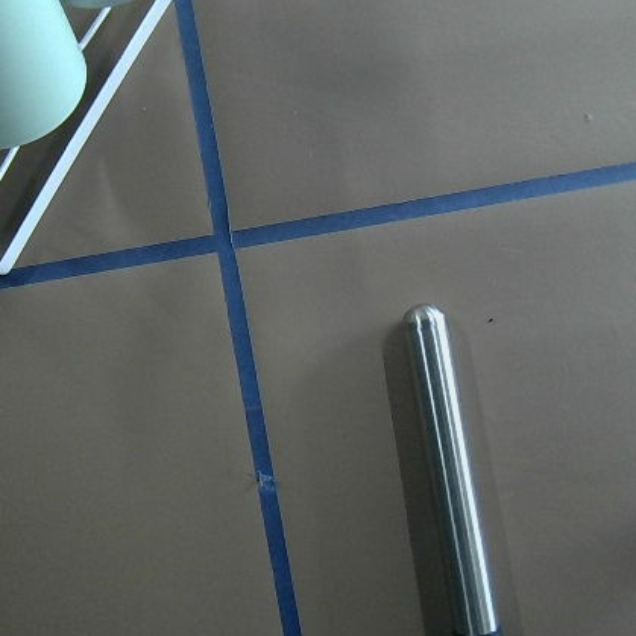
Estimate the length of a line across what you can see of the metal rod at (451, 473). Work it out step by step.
True span ≈ 17.4 cm
Edges: (423, 305), (478, 634)
Span in pixels = sqrt((478 - 423)^2 + (634 - 305)^2) = 334 px
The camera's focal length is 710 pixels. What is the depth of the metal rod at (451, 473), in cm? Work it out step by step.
Distance = focal length * true span / span in pixels = 710 * 17.4 / 334 = 37.0 cm
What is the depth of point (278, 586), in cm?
38.7
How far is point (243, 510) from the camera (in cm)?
38.6
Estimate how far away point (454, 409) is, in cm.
37.2
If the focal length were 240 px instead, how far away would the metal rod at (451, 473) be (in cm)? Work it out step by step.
Distance = focal length * true span / span in pixels = 240 * 17.4 / 334 = 12.5 cm
